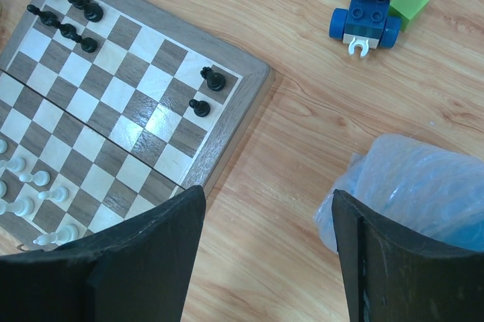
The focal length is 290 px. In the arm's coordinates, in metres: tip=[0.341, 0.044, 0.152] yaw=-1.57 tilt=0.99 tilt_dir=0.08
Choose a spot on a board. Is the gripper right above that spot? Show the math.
Board: at (116, 187)
Going straight down, the gripper lands at: (292, 192)
Error right in the image ~ -0.175 m
Error up in the image ~ 0.007 m
Image right, in the arm's axes = (cos(yaw), sin(yaw)) = (cos(-1.57), sin(-1.57)) = (0.001, -1.000)
Image up, in the arm's axes = (-sin(yaw), cos(yaw)) = (1.000, 0.001)
Move = error right * image right + error up * image up = -0.175 * (0.001, -1.000) + 0.007 * (1.000, 0.001) = (0.007, 0.175) m
Goal = tip + move = (0.341, 0.044) + (0.007, 0.175) = (0.348, 0.219) m
Distance to move = sqrt(0.007**2 + 0.175**2) = 0.175 m
Lined up (within 0.02 m)? 0.175 >= 0.02, so no
